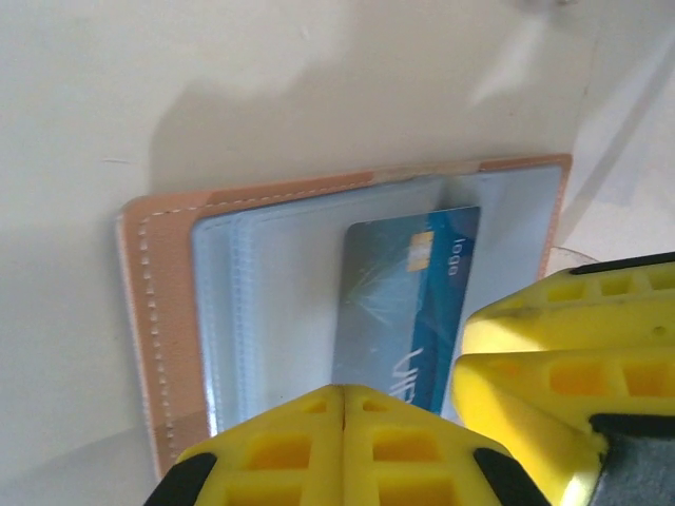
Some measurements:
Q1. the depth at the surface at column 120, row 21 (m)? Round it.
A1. About 0.06 meters

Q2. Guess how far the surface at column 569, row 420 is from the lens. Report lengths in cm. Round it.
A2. About 7 centimeters

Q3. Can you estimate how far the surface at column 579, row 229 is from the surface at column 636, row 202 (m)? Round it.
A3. About 0.07 meters

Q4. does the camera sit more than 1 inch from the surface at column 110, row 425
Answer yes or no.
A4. Yes

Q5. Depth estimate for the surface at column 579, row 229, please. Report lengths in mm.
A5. About 201 millimeters

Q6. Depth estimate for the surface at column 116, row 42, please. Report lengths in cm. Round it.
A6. About 6 centimeters

